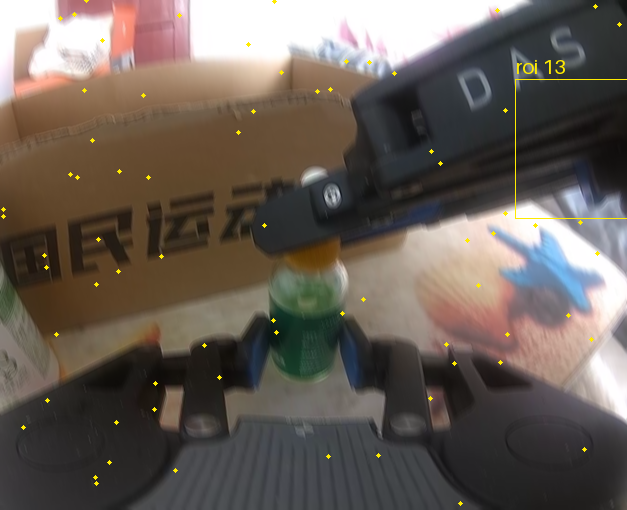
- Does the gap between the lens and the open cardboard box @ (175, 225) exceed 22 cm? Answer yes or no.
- no
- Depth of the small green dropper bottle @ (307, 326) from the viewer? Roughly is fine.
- The small green dropper bottle @ (307, 326) sits 12 cm from the camera.
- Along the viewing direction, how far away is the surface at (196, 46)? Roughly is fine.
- The depth at the surface at (196, 46) is 162 cm.
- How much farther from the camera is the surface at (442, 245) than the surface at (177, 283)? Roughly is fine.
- The surface at (442, 245) is farther from the camera than the surface at (177, 283) by 8 cm.
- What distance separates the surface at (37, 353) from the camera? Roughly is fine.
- From the viewpoint of this photo, the surface at (37, 353) is 12 cm away.
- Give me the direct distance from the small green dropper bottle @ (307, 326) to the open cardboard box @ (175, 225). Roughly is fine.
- Measured point to point, the small green dropper bottle @ (307, 326) and the open cardboard box @ (175, 225) are 8 cm apart.
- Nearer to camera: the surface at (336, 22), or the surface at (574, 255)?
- In the comparison between the surface at (336, 22) and the surface at (574, 255), the closer to the camera is the surface at (574, 255).
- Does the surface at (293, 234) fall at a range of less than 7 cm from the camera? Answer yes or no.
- no
